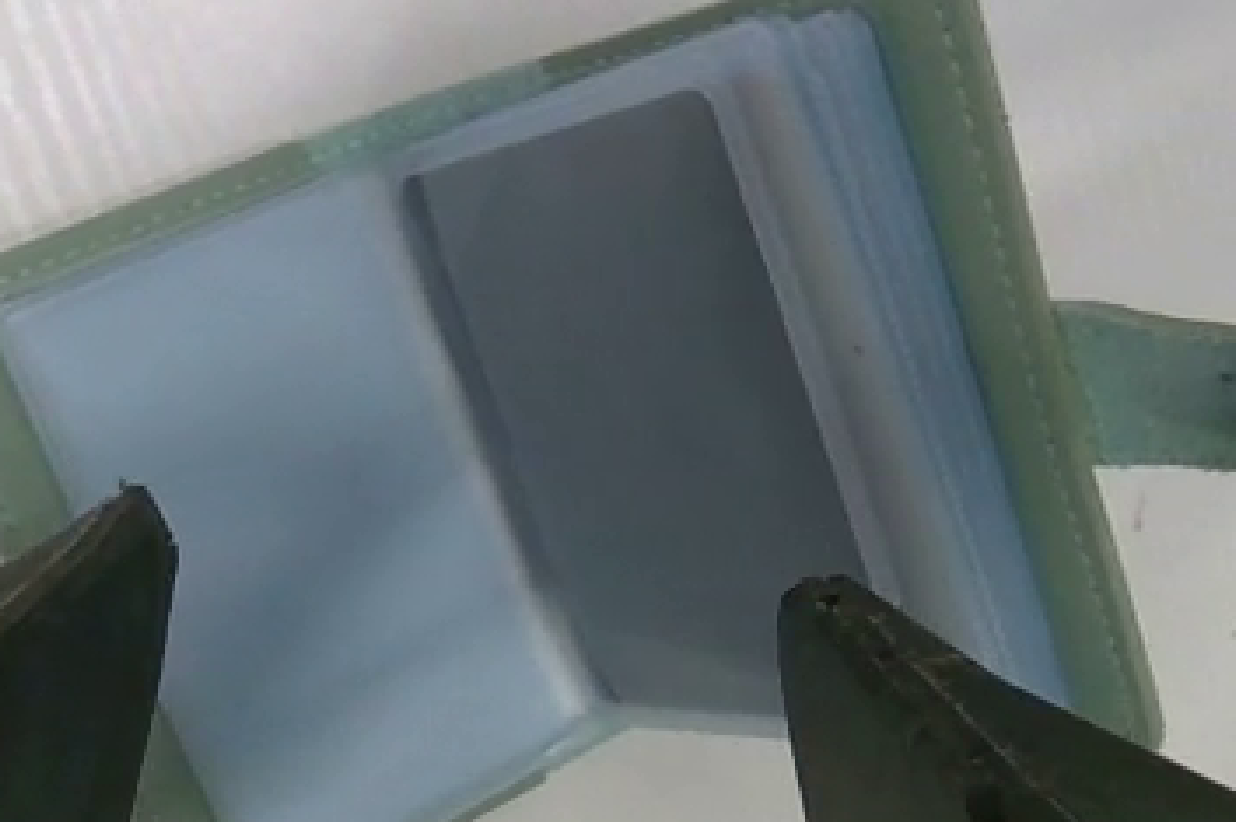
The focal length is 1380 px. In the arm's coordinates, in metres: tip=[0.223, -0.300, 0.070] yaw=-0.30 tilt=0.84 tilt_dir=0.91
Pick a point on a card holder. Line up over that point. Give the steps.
Card holder: pixel (432, 351)
Where the gripper would land: (347, 531)
Offset right in the picture ~ 0.013 m
Offset up in the picture ~ 0.026 m
Picture right, in the arm's axes = (cos(yaw), sin(yaw)) = (cos(-0.30), sin(-0.30)) = (0.955, -0.296)
Picture up, in the arm's axes = (-sin(yaw), cos(yaw)) = (0.296, 0.955)
Move = offset right * picture right + offset up * picture up = 0.013 * (0.955, -0.296) + 0.026 * (0.296, 0.955) = (0.020, 0.021) m
Goal = tip + move = (0.223, -0.300) + (0.020, 0.021) = (0.243, -0.279) m
Distance to move = sqrt(0.020**2 + 0.021**2) = 0.029 m
Already lined up (within 0.02 m)? 0.029 >= 0.02, so no
